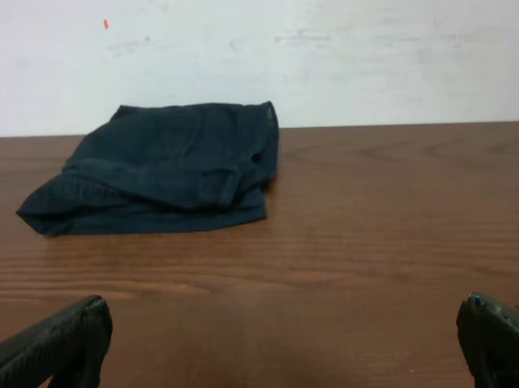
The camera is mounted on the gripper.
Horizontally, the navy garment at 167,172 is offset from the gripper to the left.
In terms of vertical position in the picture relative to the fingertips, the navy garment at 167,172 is further up.
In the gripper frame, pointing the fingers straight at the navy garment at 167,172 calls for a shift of 0.122 m to the left and 0.085 m down.
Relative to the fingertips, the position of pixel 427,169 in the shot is higher.
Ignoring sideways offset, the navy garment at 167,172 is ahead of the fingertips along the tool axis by 0.275 m.
